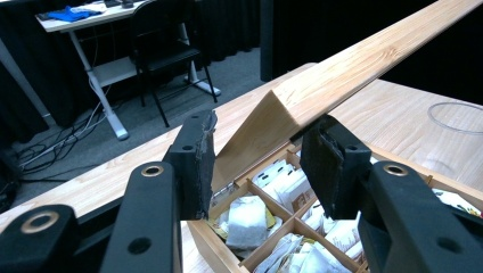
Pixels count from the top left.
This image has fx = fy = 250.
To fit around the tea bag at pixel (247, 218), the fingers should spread 38 millimeters.
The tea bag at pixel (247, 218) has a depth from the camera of 253 millimeters.
